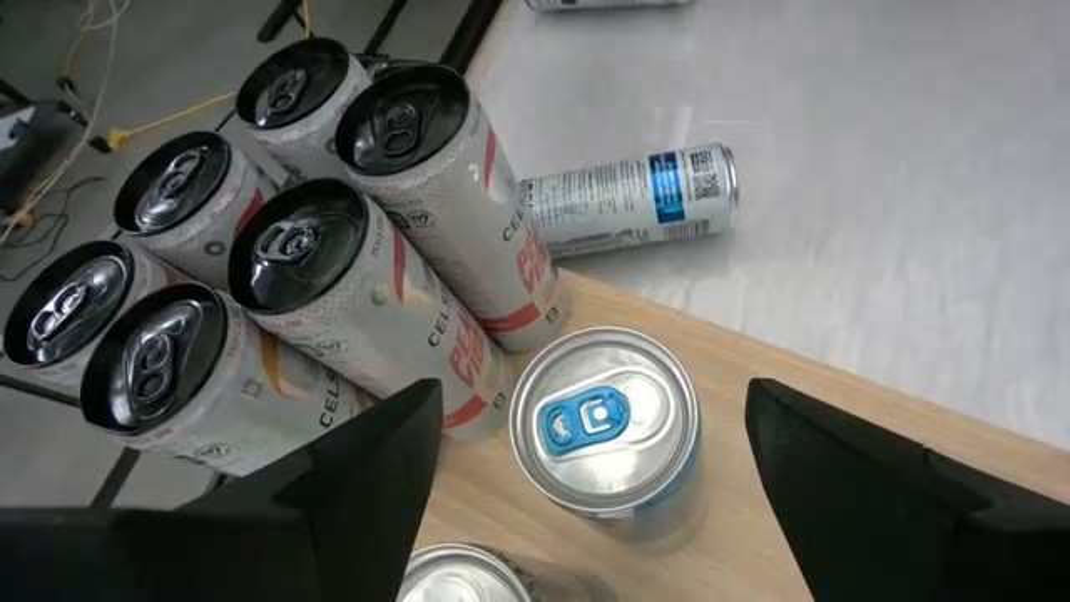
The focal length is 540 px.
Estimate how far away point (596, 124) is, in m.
0.45
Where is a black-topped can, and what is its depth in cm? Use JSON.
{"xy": [106, 275], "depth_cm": 20.1}
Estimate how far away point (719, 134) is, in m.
0.41
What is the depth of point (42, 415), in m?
1.62
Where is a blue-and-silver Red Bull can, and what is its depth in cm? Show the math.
Location: (604, 412)
Edge pixels: (512, 444), (699, 436)
Apparent span = sqrt((699 - 512)^2 + (444 - 436)^2) = 187 px
Actual span: about 4.8 cm
Depth = focal length * actual span / apparent span = 540 * 4.8 / 187 = 13.9 cm
